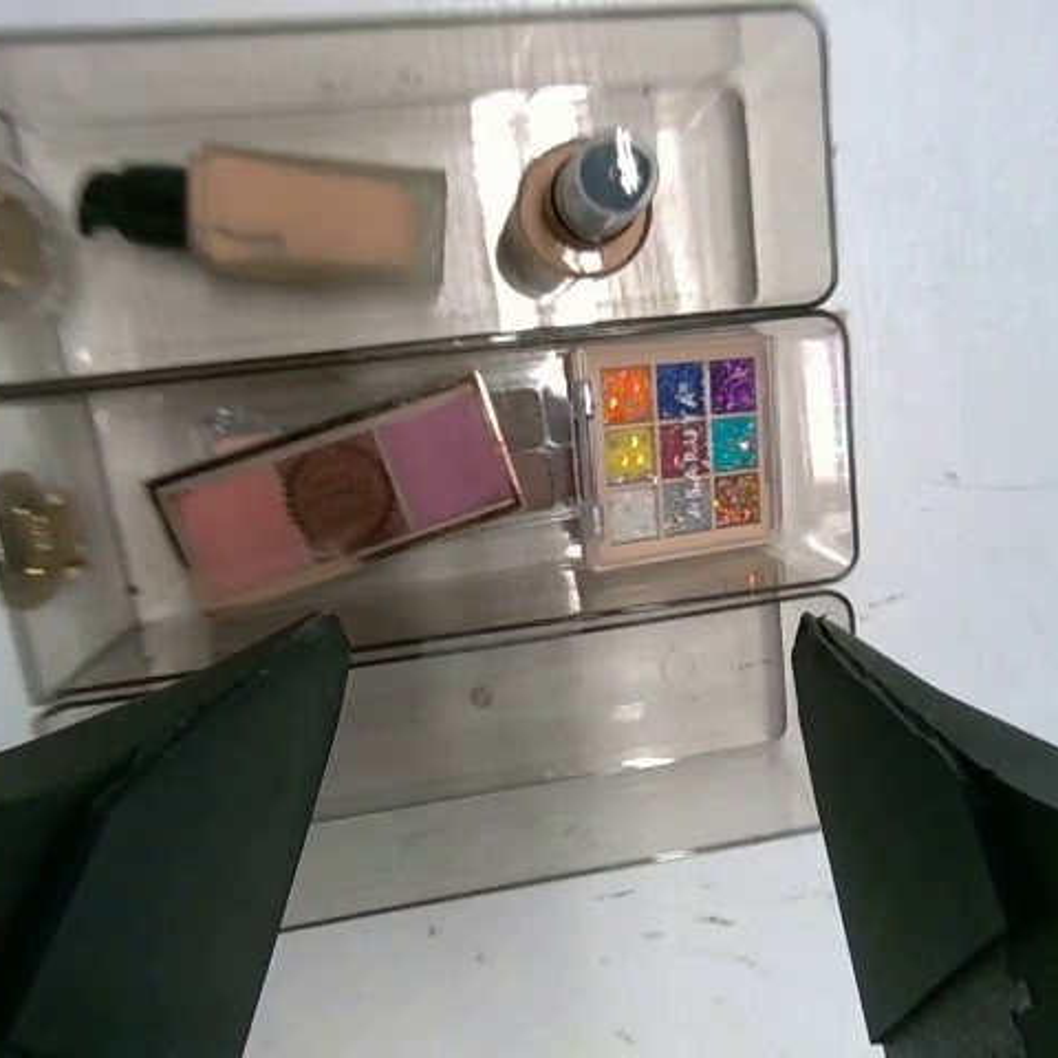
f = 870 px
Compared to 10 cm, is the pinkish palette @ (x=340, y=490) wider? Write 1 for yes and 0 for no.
0
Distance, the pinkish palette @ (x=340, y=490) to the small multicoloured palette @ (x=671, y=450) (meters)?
0.105
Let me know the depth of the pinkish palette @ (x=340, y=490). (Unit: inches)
10.4
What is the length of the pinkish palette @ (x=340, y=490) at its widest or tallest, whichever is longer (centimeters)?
10.4
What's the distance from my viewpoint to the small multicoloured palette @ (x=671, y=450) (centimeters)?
28.2
